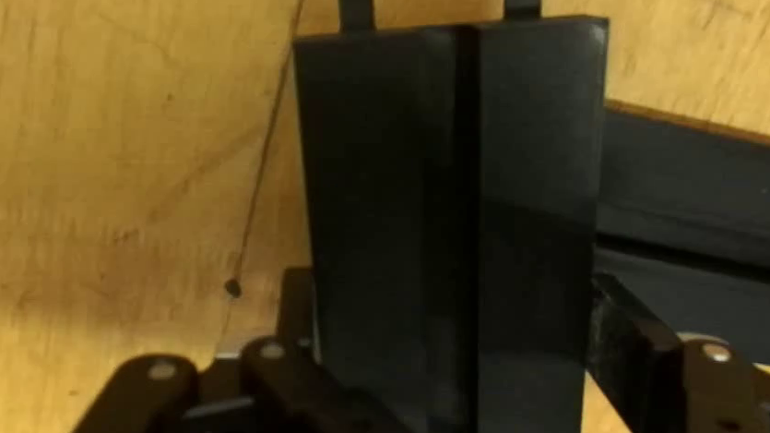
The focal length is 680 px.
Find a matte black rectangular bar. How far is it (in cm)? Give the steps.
Pixel: (541, 55)
Edge pixels: (480, 233), (593, 234)
Span in the image = sqrt((593 - 480)^2 + (234 - 233)^2) = 113 px
Real span: about 2.5 cm
Depth = focal length * real span / span in the image = 680 * 2.5 / 113 = 15.0 cm
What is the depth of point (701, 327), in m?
0.20
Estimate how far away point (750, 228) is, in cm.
19.2
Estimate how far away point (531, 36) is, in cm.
13.7
